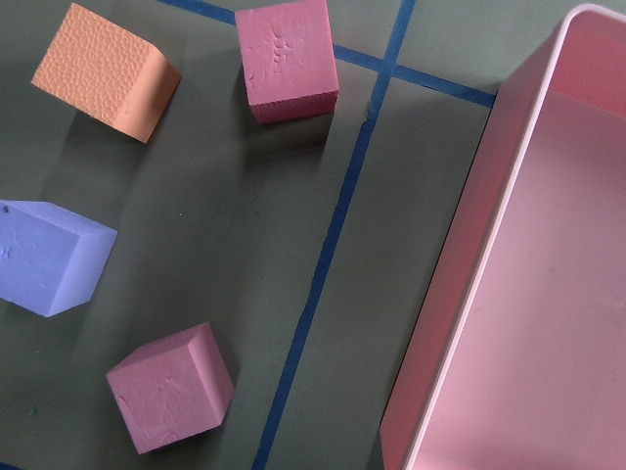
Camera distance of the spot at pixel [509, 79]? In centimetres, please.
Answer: 33.0 cm
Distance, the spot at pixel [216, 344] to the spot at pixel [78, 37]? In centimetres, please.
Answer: 23.6 cm
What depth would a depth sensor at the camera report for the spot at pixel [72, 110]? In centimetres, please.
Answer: 35.0 cm
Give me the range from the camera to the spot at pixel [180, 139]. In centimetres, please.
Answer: 35.2 cm
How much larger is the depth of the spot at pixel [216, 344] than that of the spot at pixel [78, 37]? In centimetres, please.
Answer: 6.7 cm
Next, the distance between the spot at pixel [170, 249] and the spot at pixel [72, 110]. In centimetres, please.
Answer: 13.1 cm
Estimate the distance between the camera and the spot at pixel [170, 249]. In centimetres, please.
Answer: 35.5 cm
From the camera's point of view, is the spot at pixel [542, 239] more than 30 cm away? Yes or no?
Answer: Yes
